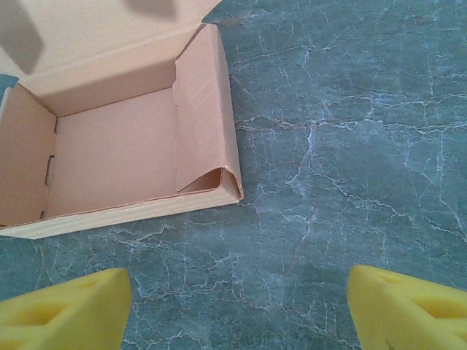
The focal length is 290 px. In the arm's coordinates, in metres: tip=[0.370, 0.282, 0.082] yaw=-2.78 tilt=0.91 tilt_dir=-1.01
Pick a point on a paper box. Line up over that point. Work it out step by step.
Paper box: at (117, 153)
Where the gripper would land: (267, 287)
Gap right in the picture ≈ -0.105 m
Gap up in the picture ≈ 0.092 m
Picture right, in the arm's axes = (cos(yaw), sin(yaw)) = (cos(-2.78), sin(-2.78)) = (-0.935, -0.354)
Picture up, in the arm's axes = (-sin(yaw), cos(yaw)) = (0.354, -0.935)
Move = gap right · picture right + gap up · picture up = -0.105 · (-0.935, -0.354) + 0.092 · (0.354, -0.935) = (0.131, -0.049) m
Target = tip + move = (0.370, 0.282) + (0.131, -0.049) = (0.501, 0.233) m
Length of the move = √(0.131² + (-0.049)²) = 0.140 m
Lined up to begin with (within 0.02 m)? 0.140 ≥ 0.02, so no
